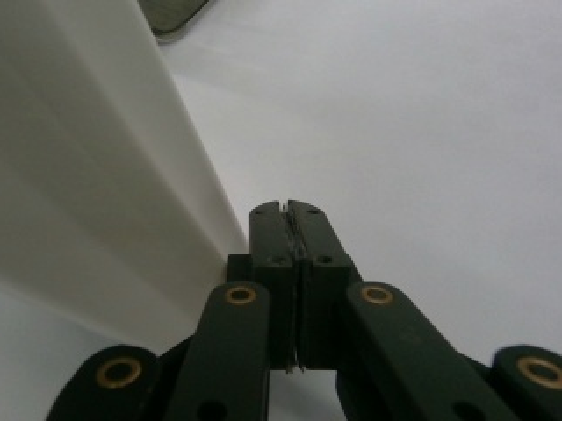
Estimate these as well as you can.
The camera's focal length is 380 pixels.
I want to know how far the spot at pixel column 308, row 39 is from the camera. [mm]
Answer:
Around 179 mm.
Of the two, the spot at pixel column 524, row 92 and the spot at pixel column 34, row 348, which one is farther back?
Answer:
The spot at pixel column 524, row 92.
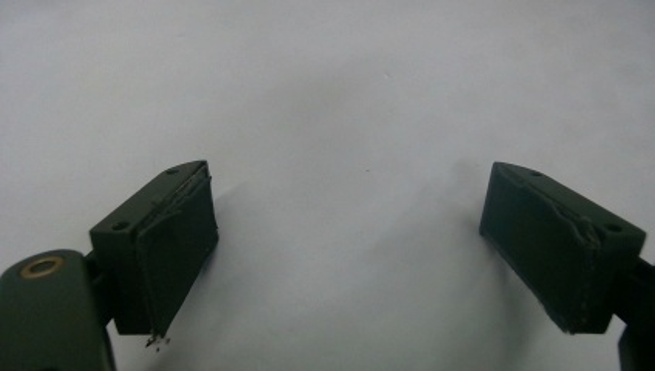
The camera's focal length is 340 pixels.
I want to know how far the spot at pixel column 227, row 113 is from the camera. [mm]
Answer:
Around 118 mm.
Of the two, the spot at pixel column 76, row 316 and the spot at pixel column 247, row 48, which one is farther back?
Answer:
The spot at pixel column 247, row 48.
